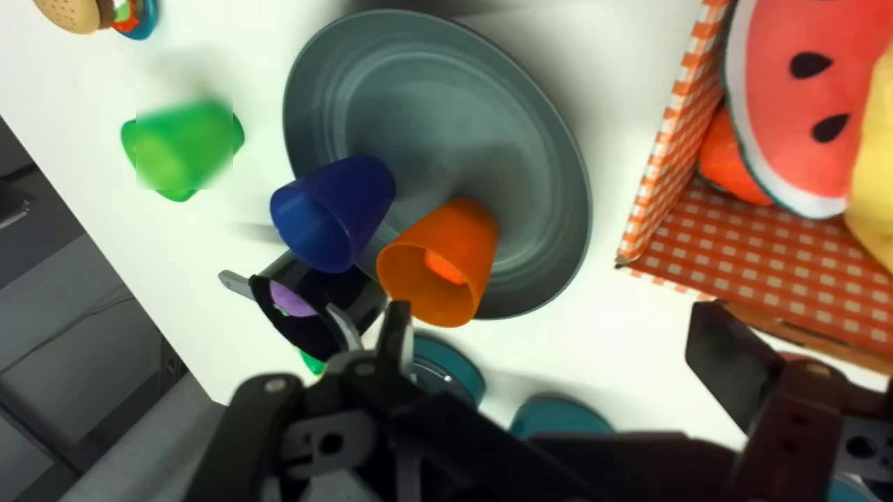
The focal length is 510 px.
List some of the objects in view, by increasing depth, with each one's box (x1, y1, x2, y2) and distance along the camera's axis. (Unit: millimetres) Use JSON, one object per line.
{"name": "red checkered box", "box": [617, 0, 893, 371], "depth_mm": 249}
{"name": "orange plush toy", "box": [700, 105, 772, 206], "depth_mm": 253}
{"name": "gray plate", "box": [284, 10, 591, 319], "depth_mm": 363}
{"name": "orange cup", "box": [377, 199, 499, 327], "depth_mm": 385}
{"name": "green cup", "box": [121, 100, 245, 202], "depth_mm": 428}
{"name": "blue cup", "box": [271, 156, 396, 273], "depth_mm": 438}
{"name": "black pot", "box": [248, 252, 387, 362], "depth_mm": 440}
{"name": "blue cup", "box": [509, 395, 613, 439], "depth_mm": 488}

